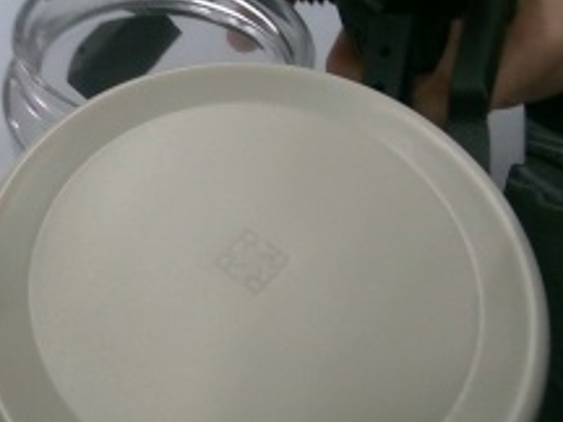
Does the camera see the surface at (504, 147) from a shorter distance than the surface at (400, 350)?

no

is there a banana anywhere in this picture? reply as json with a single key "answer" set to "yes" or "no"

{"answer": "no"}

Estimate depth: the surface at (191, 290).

78 mm

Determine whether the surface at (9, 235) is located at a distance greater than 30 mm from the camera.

yes

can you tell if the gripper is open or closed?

can't tell from this view

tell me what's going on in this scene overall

a round, pale cream disc with a raised rim and a faint diamond-shaped mark in the middle fills most of the view. behind it are some clear, shiny rings or tubing at the upper left, and dark equipment with what looks like part of a hand at the upper right. the picture is a bit blurry and dim.

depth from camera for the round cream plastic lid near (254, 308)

78 mm

